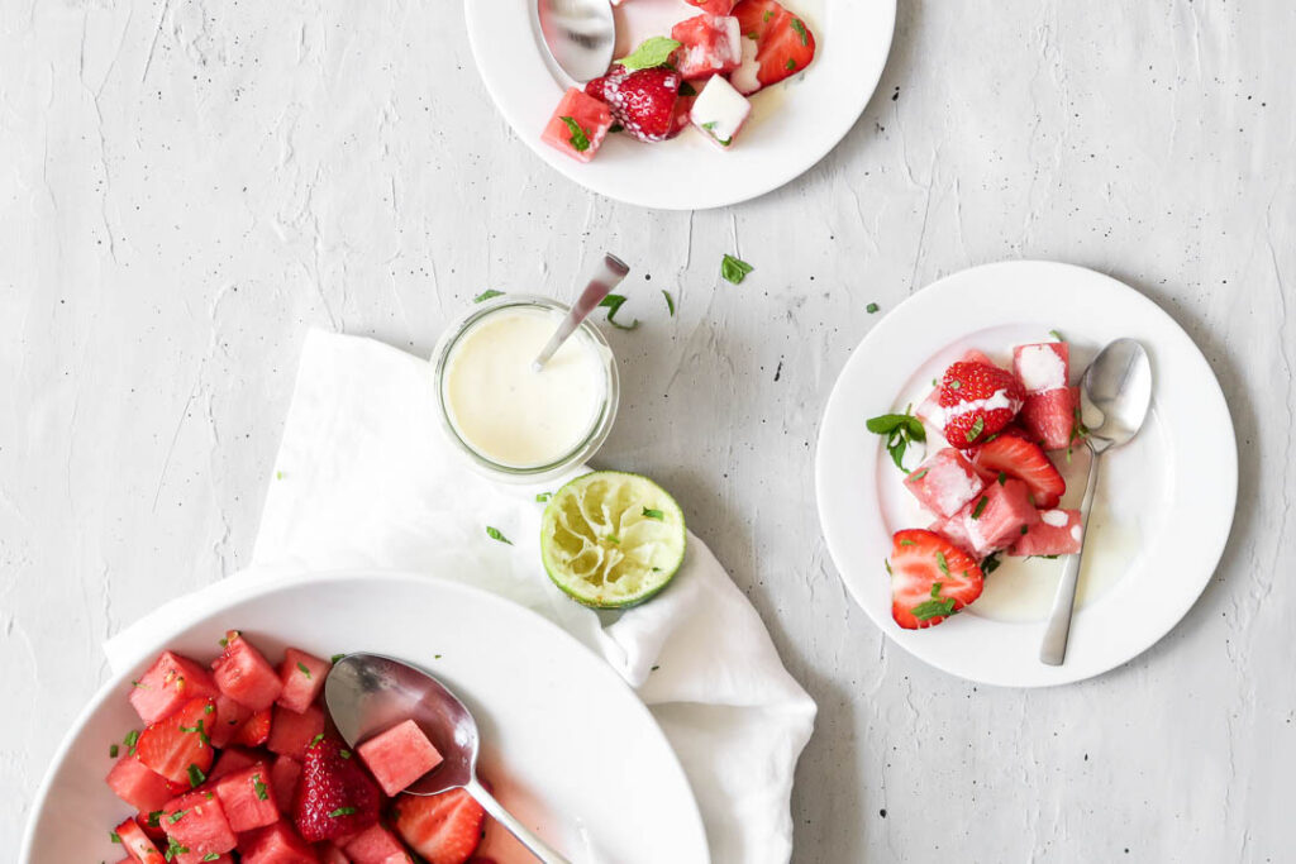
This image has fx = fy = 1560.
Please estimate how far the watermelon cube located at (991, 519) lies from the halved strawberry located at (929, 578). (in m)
About 0.037 m apart.
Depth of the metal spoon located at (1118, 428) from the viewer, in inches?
Around 26.8 in.
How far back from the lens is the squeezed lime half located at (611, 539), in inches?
It's about 26.5 in away.
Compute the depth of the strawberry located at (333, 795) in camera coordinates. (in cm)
64.0 cm from the camera.
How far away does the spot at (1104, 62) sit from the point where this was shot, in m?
It's about 0.707 m away.
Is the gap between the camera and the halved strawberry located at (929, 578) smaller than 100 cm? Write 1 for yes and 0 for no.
1
